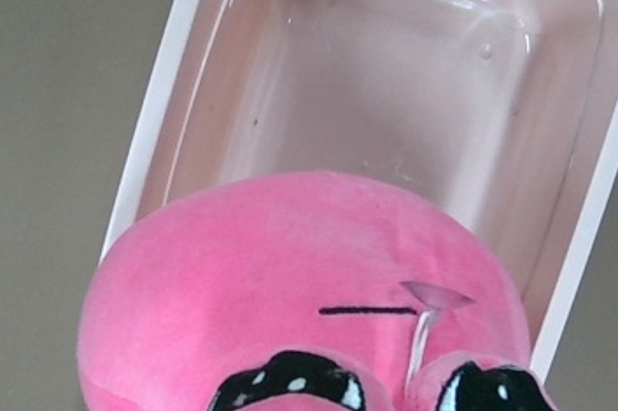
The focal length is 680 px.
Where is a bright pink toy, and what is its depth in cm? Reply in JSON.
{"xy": [312, 308], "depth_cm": 20.0}
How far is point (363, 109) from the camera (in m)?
0.47
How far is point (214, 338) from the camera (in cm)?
19.8
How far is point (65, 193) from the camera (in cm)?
46.8
